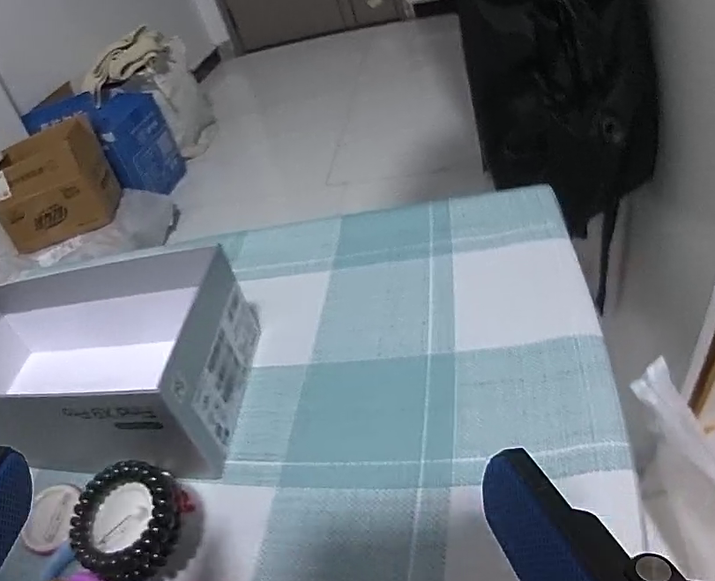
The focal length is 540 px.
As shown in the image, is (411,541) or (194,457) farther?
(194,457)

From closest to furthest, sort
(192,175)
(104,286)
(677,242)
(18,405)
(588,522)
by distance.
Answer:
(588,522)
(18,405)
(104,286)
(677,242)
(192,175)

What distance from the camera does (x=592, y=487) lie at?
0.605 ft

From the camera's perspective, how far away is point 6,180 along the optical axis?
3.245 ft

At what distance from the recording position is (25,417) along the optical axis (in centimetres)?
21.4

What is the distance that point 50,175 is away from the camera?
101.2 centimetres

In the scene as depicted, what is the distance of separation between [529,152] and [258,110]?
147.9cm

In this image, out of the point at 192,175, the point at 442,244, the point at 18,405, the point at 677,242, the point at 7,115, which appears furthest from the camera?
the point at 192,175

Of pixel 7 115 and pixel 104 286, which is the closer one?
pixel 104 286

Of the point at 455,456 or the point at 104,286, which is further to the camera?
the point at 104,286

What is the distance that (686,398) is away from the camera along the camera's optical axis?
436mm

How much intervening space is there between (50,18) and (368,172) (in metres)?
1.075

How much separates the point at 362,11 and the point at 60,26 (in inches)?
55.02

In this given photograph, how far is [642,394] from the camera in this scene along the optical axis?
395mm

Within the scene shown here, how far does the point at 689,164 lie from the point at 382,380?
32.3 centimetres

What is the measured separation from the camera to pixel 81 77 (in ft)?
4.759

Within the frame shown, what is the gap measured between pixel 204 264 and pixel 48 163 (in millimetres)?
959

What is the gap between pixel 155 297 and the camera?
28.8cm

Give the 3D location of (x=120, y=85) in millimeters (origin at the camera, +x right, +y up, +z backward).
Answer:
(-646, 586, -1342)

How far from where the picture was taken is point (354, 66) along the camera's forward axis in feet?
6.212

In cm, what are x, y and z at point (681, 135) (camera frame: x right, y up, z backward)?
(27.5, 12.5, -38.2)

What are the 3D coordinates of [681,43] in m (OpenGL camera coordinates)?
(0.257, 0.183, -0.331)

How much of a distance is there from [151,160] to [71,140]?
342 mm
